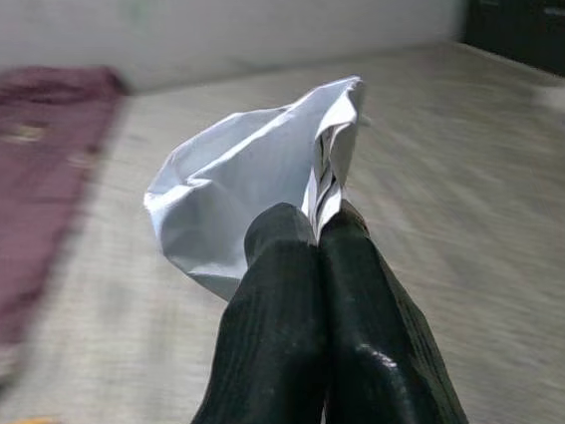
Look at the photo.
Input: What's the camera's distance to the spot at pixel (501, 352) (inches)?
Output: 18.5 inches
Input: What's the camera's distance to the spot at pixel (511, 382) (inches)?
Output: 17.3 inches
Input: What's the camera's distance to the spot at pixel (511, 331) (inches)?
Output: 19.3 inches
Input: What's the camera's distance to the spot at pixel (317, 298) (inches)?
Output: 2.5 inches
